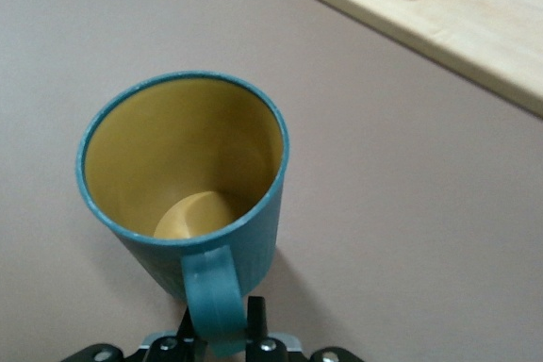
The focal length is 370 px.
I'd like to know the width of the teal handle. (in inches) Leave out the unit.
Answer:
0.7
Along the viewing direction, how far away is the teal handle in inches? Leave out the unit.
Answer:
4.7
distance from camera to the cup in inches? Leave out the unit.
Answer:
7.9
